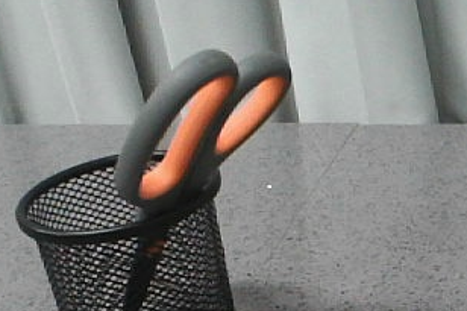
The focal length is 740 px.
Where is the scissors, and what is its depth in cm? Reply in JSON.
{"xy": [206, 82], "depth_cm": 25.4}
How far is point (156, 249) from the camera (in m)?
0.305
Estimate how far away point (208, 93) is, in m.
0.263
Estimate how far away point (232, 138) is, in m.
0.304
